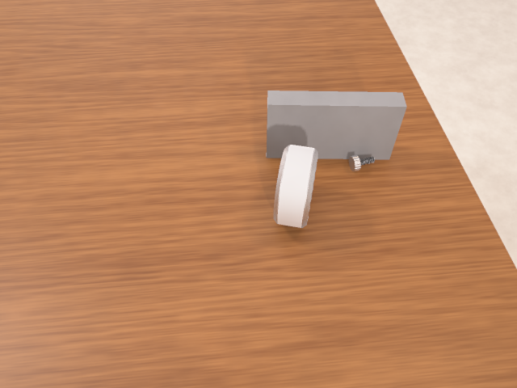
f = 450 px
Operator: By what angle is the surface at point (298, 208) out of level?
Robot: 70°
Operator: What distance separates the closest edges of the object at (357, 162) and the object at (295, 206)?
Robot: 58 mm
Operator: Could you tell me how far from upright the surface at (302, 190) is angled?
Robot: 45°
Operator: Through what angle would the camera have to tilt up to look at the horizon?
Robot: 50°
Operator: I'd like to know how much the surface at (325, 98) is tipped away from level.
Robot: 0°
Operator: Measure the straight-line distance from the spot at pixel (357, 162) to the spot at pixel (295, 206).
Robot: 135 mm
